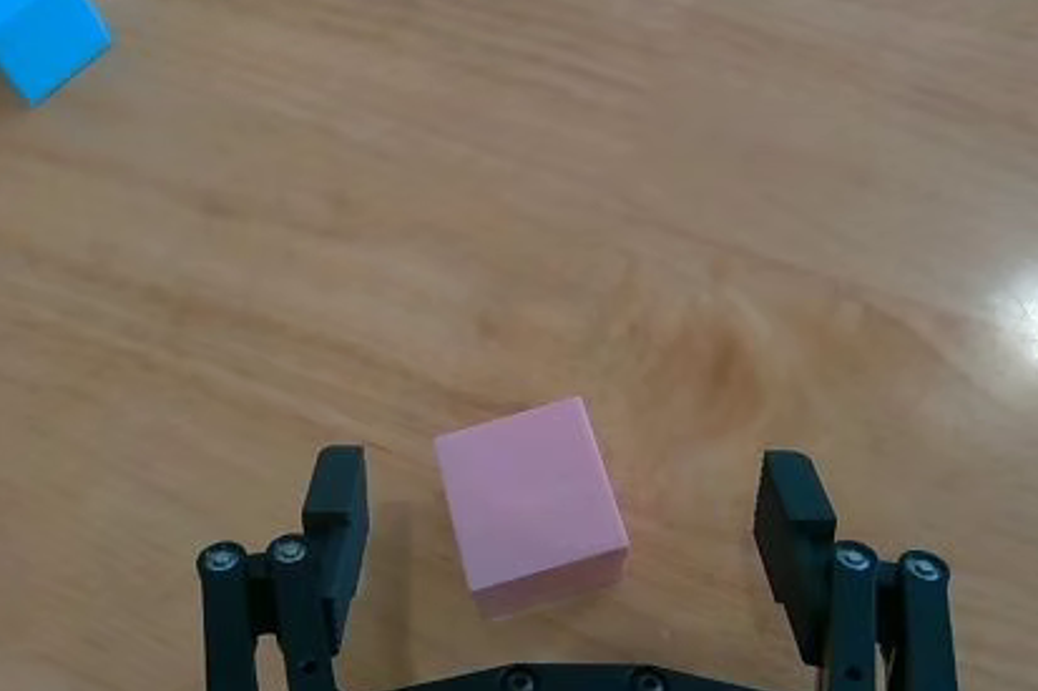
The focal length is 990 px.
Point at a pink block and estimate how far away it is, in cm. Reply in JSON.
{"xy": [539, 521], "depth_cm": 17.9}
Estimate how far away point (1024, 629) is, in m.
0.192
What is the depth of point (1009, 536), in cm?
20.1
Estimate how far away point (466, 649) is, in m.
0.197
